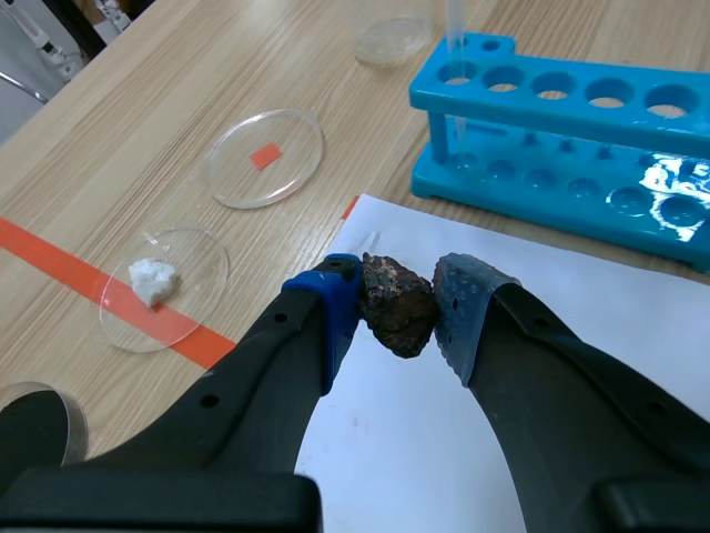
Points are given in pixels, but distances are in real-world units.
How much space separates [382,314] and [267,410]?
0.06 m

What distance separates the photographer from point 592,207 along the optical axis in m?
0.22

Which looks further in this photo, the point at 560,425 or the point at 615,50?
the point at 615,50

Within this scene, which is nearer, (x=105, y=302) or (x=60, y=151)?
(x=105, y=302)

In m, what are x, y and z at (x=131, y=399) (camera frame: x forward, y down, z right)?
(0.242, 0.070, -0.127)

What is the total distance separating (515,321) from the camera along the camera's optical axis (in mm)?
99

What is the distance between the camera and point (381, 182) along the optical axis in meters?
0.28

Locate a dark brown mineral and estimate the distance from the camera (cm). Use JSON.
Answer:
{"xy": [398, 305], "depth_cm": 13.0}

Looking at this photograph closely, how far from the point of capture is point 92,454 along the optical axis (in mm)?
231

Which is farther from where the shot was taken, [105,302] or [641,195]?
[105,302]

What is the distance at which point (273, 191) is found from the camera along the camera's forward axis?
296mm

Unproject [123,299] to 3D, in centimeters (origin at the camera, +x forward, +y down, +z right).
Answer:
(28.1, 1.6, -15.3)

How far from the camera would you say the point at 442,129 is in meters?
0.24

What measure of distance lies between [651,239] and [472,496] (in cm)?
14.2

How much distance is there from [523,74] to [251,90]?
0.25 m

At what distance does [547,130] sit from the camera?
0.18m

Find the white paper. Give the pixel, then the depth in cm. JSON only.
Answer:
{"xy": [599, 300], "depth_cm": 20.4}

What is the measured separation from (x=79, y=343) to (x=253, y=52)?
286 millimetres

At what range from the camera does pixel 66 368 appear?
265mm
